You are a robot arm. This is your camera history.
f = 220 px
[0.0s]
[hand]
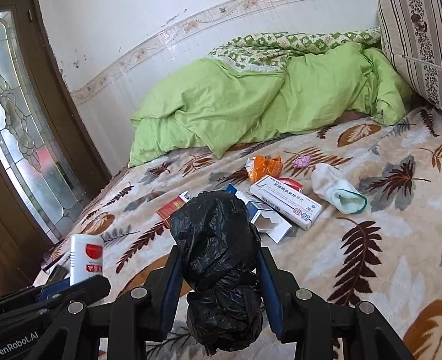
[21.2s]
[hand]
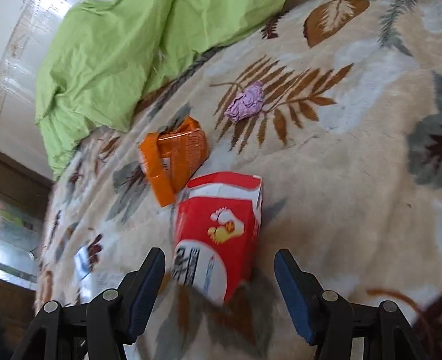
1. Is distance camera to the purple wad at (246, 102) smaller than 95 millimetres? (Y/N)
N
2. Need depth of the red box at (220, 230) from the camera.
I'd estimate 138 millimetres.
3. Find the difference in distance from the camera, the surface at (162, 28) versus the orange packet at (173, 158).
Looks like 140 millimetres.
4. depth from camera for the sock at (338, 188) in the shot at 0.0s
297 millimetres or so.
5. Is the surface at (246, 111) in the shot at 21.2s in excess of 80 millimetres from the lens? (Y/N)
Y
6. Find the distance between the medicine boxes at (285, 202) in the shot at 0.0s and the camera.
Around 320 millimetres.
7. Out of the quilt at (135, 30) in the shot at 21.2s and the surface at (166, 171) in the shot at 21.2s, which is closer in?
The surface at (166, 171) in the shot at 21.2s sits closer.
